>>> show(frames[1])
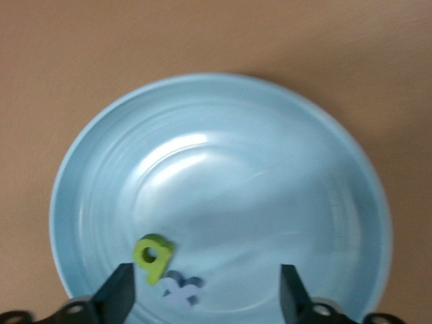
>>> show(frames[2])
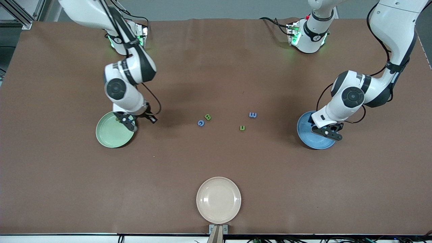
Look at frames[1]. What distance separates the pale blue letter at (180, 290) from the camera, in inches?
The camera is 7.7 in from the pale blue letter at (180, 290).
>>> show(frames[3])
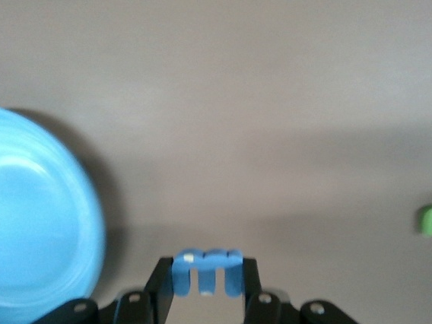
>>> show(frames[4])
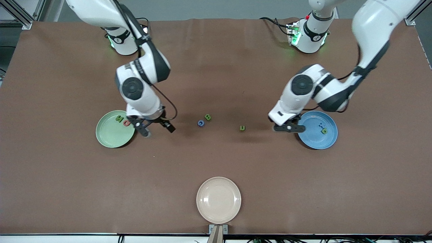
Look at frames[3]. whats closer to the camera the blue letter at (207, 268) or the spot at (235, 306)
It's the blue letter at (207, 268).
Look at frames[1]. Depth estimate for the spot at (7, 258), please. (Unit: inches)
The depth is 8.9 in.
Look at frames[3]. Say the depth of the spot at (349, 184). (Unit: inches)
I'd estimate 9.2 in.
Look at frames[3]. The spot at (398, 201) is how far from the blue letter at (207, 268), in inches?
It comes to 6.9 in.
